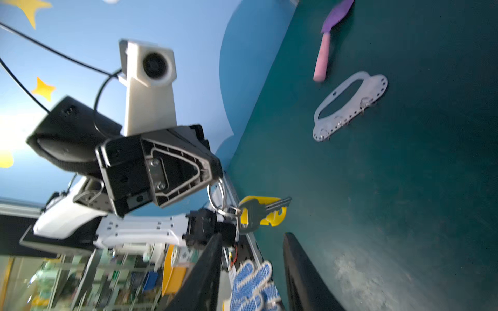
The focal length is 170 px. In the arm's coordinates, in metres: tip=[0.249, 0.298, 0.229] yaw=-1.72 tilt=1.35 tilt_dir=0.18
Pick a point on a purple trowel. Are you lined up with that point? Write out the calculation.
Purple trowel: pixel (327, 40)
Where the gripper would land if lowered straight down: (416, 269)
Gap right in the image ~ 0.054 m (measured parallel to the ground, though from here the point appears left of the landing spot)
Gap up in the image ~ 0.399 m
Image right, in the arm's axes = (cos(yaw), sin(yaw)) = (cos(-1.72), sin(-1.72)) = (-0.149, -0.989)
Image up, in the arm's axes = (-sin(yaw), cos(yaw)) = (0.989, -0.149)
Move = gap right * image right + gap up * image up = 0.054 * (-0.149, -0.989) + 0.399 * (0.989, -0.149) = (0.387, -0.113) m
Target = tip + move = (0.249, 0.298) + (0.387, -0.113) = (0.636, 0.185) m
Distance to move = sqrt(0.387**2 + (-0.113)**2) = 0.403 m
Lined up (within 0.02 m)? 0.403 >= 0.02, so no
